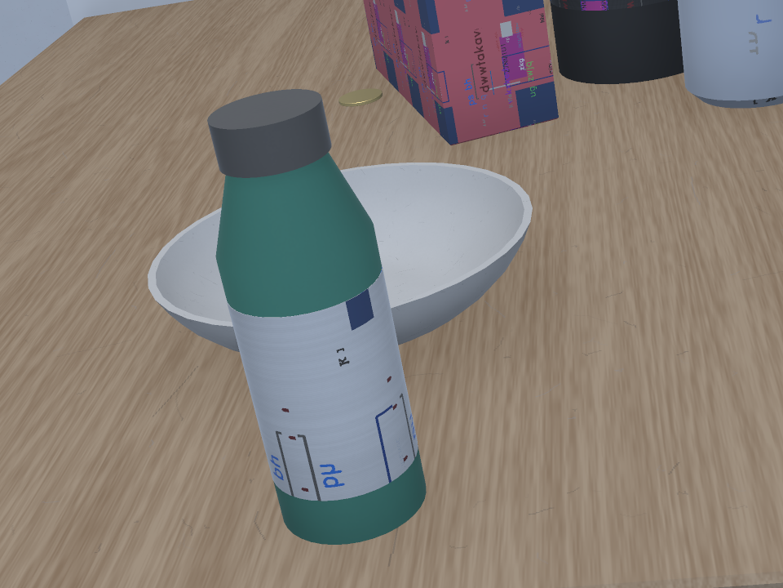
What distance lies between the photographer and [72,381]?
497 mm

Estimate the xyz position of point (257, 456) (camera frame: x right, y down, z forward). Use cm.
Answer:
(-4.3, 5.2, 42.4)

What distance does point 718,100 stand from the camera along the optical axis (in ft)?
2.08

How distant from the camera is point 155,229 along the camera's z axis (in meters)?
0.63

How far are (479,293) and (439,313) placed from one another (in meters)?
0.02

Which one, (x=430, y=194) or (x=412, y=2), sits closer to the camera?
(x=430, y=194)

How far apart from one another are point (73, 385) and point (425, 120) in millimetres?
281

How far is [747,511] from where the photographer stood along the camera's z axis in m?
0.35

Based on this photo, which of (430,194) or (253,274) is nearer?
(253,274)

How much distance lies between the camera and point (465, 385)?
0.44m

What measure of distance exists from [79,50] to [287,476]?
720 millimetres

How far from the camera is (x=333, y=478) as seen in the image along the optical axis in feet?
1.19

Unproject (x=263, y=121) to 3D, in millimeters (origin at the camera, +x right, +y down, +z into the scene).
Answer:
(-32, -43, 330)

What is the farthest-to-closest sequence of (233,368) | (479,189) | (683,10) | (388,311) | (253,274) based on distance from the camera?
(683,10) > (479,189) > (233,368) > (388,311) > (253,274)

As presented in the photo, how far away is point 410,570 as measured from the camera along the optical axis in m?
0.36

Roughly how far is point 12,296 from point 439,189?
19.7cm

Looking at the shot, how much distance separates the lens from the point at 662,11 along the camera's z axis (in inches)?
26.87
